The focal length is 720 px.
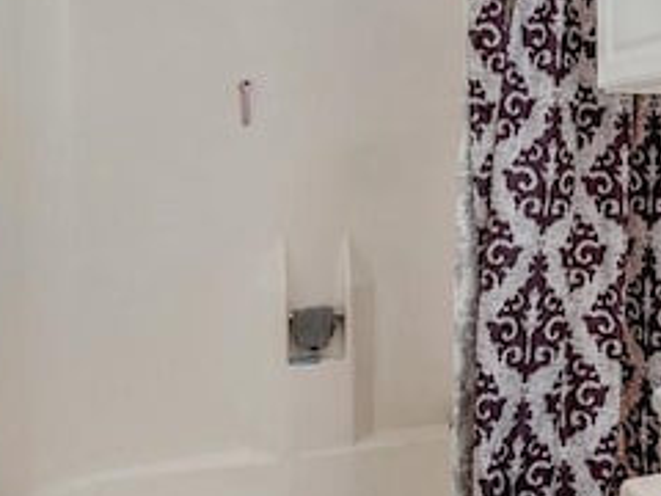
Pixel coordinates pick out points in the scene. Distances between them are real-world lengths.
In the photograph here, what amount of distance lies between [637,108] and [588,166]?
0.18 m

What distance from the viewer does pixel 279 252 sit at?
233 centimetres

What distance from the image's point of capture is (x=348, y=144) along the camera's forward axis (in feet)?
7.72

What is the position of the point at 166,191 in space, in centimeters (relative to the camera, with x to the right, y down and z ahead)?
(-43, -17, 230)

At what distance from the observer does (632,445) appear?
1668mm

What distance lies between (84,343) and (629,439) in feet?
4.97

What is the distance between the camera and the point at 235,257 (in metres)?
2.34

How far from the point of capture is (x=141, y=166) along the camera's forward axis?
2.29m

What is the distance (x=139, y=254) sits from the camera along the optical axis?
2.30 m

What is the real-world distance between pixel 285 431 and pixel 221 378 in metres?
0.25

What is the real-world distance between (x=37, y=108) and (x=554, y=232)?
1.45 metres

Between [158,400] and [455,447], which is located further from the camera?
[158,400]

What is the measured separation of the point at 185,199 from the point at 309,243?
373mm

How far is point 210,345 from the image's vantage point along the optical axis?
2.35 m

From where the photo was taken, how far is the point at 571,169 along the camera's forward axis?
1.53 meters

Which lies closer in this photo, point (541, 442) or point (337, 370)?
point (541, 442)

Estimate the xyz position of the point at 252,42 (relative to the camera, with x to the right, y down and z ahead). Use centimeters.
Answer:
(-21, -62, 228)

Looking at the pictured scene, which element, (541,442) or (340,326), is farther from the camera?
(340,326)

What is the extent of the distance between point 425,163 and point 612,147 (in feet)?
3.01

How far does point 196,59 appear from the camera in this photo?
228 cm

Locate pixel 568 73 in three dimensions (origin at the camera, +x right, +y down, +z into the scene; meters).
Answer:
(0.52, -0.39, 1.51)
